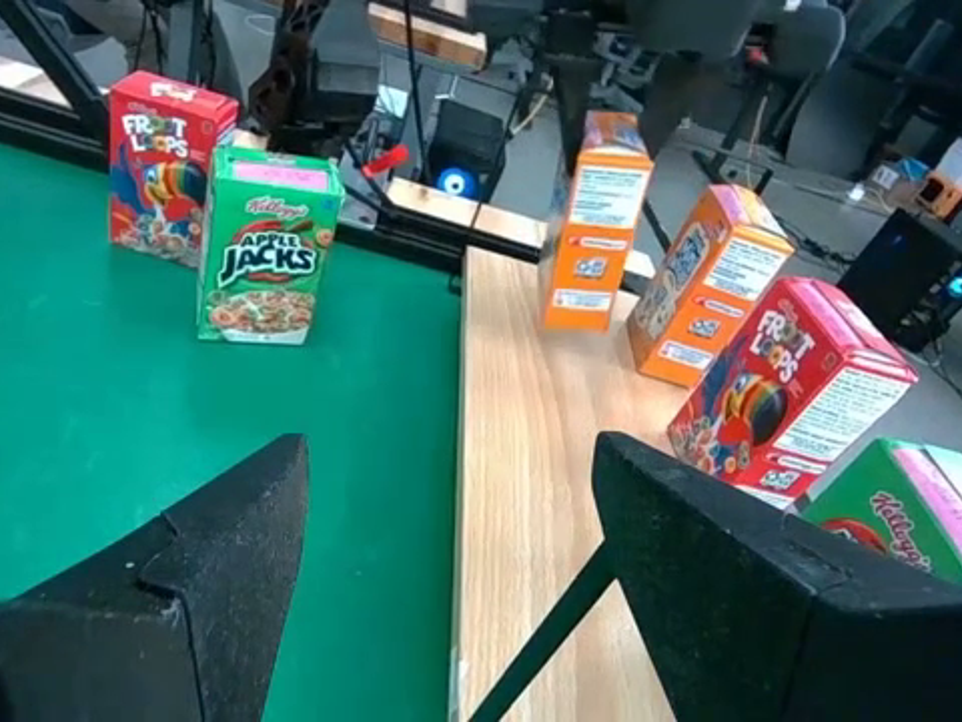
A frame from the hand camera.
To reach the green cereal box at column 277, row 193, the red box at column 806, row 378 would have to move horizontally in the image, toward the left.
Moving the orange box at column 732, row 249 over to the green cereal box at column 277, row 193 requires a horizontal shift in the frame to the left.
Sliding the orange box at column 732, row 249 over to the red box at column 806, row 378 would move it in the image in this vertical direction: down.
